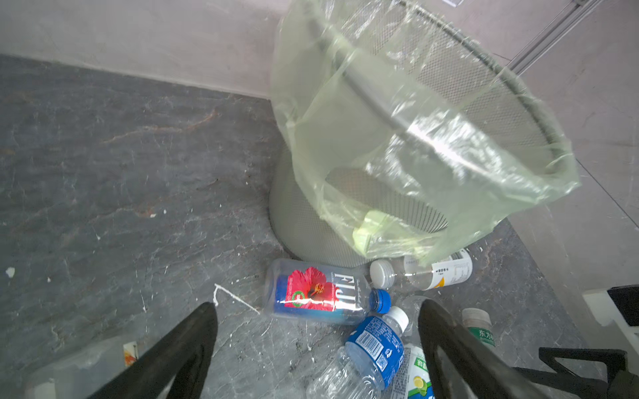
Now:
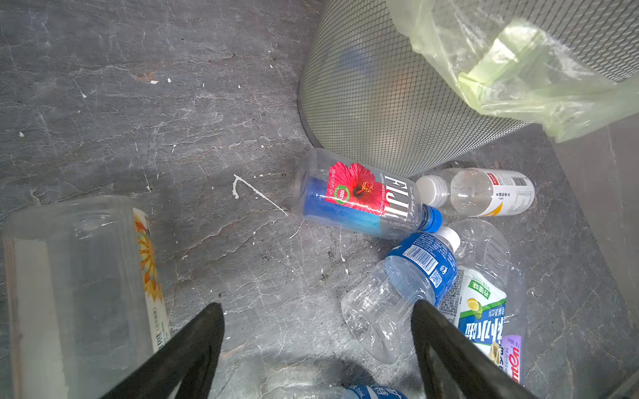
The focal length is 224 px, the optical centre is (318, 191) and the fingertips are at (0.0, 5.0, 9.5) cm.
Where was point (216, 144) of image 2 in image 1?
[200, 260]
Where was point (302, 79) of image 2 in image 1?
[271, 191]
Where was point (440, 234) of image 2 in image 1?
[390, 315]
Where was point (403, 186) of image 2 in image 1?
[351, 280]
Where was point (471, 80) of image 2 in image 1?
[361, 235]
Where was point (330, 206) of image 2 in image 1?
[290, 309]
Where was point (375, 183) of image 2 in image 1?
[326, 283]
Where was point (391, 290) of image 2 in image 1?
[351, 374]
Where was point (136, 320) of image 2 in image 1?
out of view
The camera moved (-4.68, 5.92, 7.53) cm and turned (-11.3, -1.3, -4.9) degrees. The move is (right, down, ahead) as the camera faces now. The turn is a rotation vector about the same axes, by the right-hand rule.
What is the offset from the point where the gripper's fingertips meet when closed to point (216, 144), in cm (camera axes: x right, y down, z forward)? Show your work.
Match in image 1: (200, 260)
Lens distortion: small, but non-square pixels can throw off triangulation
Depth ≈ 24.1 cm
Right of the camera ≈ -11.0 cm
Down from the camera ≈ -4.7 cm
From the fingertips = (right, down, depth) - fingertips = (-11.0, -4.7, 24.1) - (0.0, 5.0, 9.5) = (-11.0, -9.7, 14.6) cm
If I closed now, would that point be between the fingertips? no
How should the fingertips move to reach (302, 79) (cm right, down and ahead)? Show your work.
Match in image 1: (271, 191)
Lens distortion: small, but non-square pixels can throw off triangulation
Depth ≈ 27.5 cm
Right of the camera ≈ -2.0 cm
Down from the camera ≈ -12.9 cm
From the fingertips = (right, down, depth) - fingertips = (-2.0, -12.9, 27.5) - (0.0, 5.0, 9.5) = (-2.0, -17.9, 18.0) cm
If I closed now, would that point be between the fingertips? no
